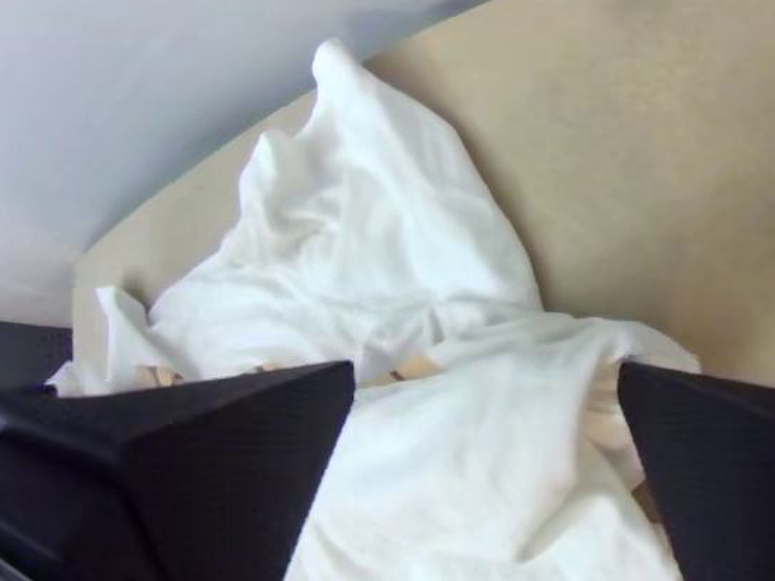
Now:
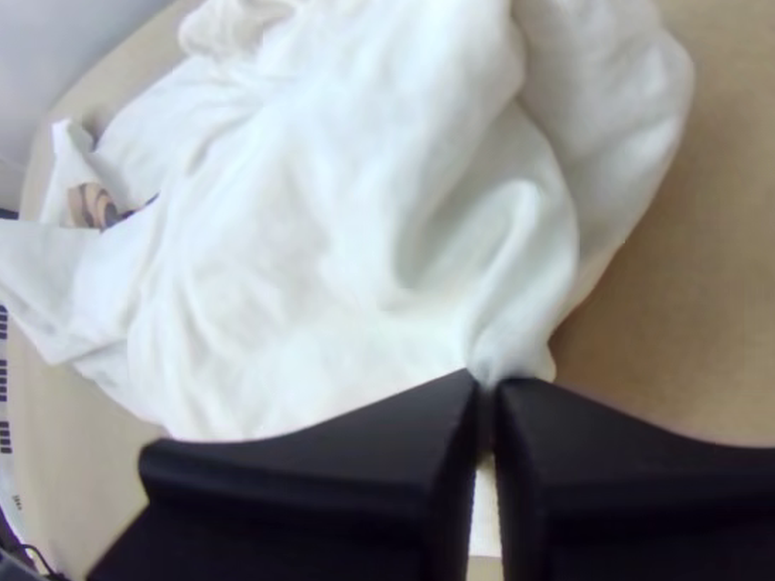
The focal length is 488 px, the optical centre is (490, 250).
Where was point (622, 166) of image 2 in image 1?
hidden
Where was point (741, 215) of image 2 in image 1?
hidden
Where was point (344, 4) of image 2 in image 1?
[375, 233]
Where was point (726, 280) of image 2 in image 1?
hidden
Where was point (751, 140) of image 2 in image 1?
[747, 351]
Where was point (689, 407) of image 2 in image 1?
hidden
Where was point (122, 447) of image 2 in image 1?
out of view
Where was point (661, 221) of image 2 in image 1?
hidden
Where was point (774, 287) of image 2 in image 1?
hidden
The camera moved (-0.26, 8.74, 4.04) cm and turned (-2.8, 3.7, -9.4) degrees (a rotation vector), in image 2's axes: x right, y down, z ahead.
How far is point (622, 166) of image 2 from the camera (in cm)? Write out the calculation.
Match in image 1: hidden, so can't triangulate
Depth by eye ≈ 13.0 cm
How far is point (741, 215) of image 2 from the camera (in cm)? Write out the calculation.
Match in image 1: hidden, so can't triangulate
Depth by eye ≈ 14.6 cm
